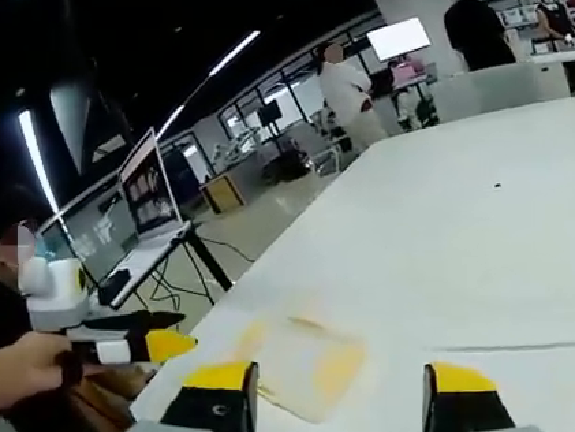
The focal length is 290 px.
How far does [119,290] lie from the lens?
504 mm

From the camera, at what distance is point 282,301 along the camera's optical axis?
448 mm

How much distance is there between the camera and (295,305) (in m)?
0.42

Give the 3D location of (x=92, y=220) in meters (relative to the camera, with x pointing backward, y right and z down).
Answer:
(-4.544, -3.746, 0.052)

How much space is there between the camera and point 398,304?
0.31 m

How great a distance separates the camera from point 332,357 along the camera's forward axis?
0.948 ft

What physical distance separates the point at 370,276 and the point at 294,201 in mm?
3013

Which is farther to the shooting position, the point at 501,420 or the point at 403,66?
the point at 403,66

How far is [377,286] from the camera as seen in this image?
358mm

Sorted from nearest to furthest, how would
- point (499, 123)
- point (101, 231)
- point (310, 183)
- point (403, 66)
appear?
point (499, 123) < point (403, 66) < point (310, 183) < point (101, 231)

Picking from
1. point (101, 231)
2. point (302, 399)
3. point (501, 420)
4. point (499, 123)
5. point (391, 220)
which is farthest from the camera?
point (101, 231)

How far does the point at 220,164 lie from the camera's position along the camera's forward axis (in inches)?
203.69

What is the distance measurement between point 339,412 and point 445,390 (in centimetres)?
19.6

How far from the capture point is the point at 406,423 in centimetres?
17.5

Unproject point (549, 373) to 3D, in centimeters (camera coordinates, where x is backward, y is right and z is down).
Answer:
(-12.7, 19.8, 12.6)

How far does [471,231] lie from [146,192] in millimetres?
718

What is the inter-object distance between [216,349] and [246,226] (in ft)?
10.47

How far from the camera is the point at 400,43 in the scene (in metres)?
2.09

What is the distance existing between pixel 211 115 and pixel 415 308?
568.6 centimetres

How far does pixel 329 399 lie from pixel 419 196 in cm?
41.7

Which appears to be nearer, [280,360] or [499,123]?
[280,360]

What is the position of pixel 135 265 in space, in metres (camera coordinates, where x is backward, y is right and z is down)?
(-0.611, -0.366, 0.113)
